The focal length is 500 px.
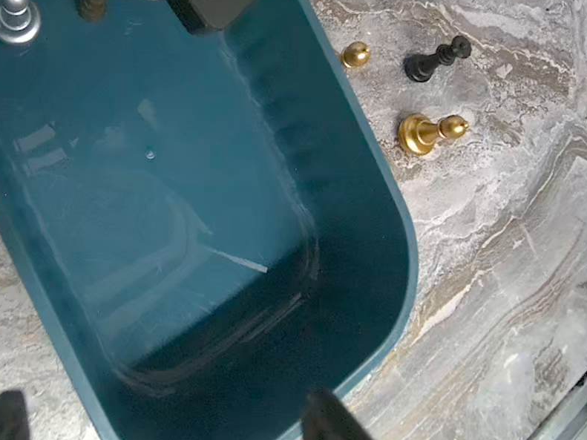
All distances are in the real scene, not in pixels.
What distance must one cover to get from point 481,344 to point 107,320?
9.39 inches

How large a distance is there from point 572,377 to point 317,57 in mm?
286

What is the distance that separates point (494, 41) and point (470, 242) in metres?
0.135

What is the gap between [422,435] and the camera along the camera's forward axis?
339mm

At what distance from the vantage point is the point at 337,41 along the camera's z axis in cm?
31.5

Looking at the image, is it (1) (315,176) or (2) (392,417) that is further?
(2) (392,417)

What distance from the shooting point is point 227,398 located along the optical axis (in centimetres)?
24.8

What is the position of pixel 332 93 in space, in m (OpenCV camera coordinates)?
(0.016, -0.057, 0.240)

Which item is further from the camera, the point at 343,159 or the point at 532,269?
the point at 532,269

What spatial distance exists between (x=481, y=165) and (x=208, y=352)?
221 millimetres

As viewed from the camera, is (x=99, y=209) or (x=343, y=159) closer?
(x=99, y=209)

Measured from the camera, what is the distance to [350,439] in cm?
8.9

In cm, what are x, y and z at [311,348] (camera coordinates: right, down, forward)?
(0.5, 5.6, 26.0)

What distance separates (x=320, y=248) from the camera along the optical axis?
11.60 inches

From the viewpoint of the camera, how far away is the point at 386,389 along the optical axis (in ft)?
1.071

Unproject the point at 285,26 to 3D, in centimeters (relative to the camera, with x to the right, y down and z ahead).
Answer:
(-0.4, -8.8, 23.8)

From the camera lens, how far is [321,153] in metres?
0.267

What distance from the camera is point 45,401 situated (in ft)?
0.743

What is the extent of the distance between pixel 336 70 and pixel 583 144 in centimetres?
26.5

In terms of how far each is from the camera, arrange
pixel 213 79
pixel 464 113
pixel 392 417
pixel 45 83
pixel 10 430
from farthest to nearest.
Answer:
pixel 464 113, pixel 392 417, pixel 213 79, pixel 45 83, pixel 10 430

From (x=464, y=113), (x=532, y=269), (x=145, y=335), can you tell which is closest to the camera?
(x=145, y=335)

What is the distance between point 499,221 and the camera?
1.238 ft

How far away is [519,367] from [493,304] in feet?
0.133
